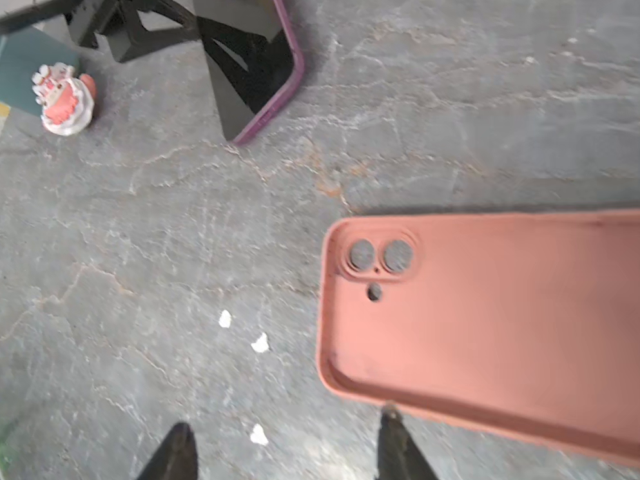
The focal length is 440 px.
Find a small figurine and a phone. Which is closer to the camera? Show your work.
Small figurine: at (62, 91), depth ~ 38.3 cm
Phone: at (256, 64), depth ~ 27.4 cm
Depths: 27.4 < 38.3
Closer: phone
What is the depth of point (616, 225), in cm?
15.4
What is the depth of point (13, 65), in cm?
39.4
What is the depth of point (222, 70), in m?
0.294
